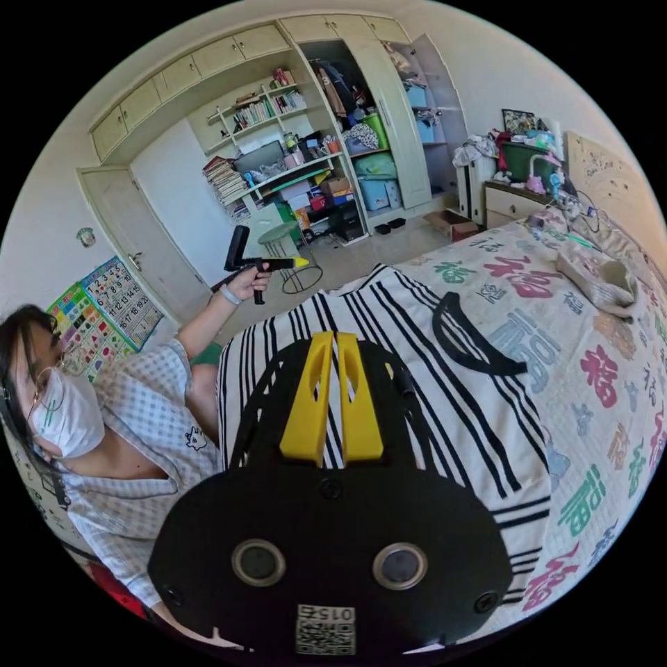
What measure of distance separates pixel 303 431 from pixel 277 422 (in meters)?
0.011

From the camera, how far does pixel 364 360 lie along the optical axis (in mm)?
94

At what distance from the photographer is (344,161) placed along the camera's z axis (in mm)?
1273

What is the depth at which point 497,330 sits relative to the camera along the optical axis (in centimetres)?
27.0

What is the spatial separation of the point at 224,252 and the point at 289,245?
99.0 centimetres

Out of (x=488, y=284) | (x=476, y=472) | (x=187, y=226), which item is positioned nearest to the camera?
(x=476, y=472)

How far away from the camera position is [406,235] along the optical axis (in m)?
1.508

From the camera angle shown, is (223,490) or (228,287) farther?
(228,287)

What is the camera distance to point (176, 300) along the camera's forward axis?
1.573m

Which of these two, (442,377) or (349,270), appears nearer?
(442,377)

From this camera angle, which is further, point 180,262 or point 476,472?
point 180,262

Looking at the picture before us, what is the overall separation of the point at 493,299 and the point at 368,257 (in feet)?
4.142

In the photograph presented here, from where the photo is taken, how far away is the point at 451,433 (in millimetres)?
209

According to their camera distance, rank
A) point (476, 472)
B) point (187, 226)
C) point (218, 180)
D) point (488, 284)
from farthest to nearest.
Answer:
point (187, 226)
point (218, 180)
point (488, 284)
point (476, 472)

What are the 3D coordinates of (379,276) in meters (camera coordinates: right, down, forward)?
(0.113, -0.150, 0.454)

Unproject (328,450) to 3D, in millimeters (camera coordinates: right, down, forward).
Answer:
(-6, 162, 255)

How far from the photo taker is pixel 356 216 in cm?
158.5

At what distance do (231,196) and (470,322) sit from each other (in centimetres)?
188.1

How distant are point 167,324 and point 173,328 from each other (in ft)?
0.231

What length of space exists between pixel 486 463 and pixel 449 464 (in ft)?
0.159

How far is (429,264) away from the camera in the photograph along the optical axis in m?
0.460

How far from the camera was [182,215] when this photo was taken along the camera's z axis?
5.098ft

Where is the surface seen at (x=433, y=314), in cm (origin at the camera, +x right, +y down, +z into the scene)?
(18.6, -4.3, 33.2)
